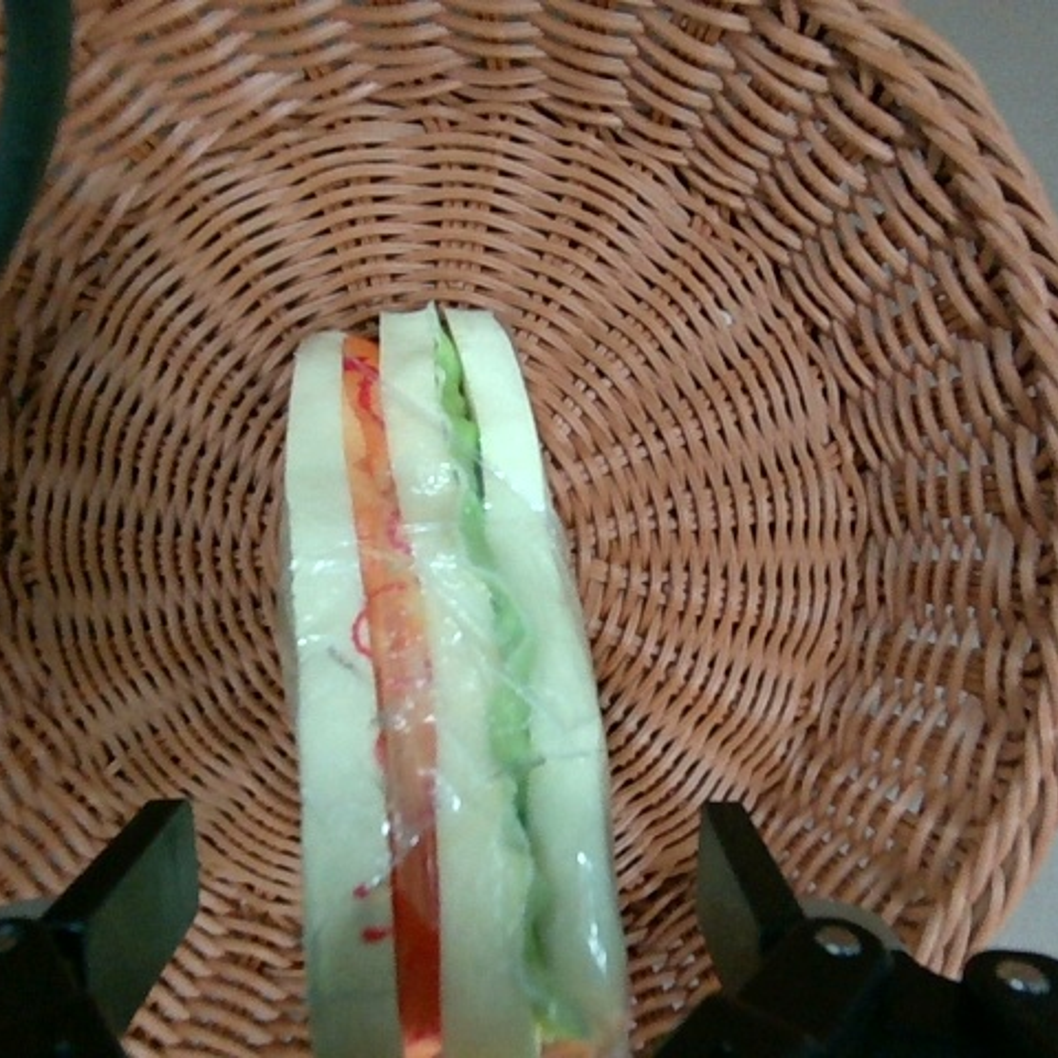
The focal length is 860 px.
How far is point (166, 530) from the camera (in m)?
0.215
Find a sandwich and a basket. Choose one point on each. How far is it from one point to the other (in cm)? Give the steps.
Sandwich: at (463, 935), depth: about 12.0 cm
Basket: at (759, 230), depth: about 20.9 cm
Difference in the image plane: about 14.8 cm
Depth difference = 20.9 - 12.0 = 8.9 cm
Total distance = sqrt(difference in the image plane^2 + depth difference^2) = sqrt(14.8^2 + 8.9^2) = 17.3 cm
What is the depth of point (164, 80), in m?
0.187
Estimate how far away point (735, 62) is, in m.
0.181
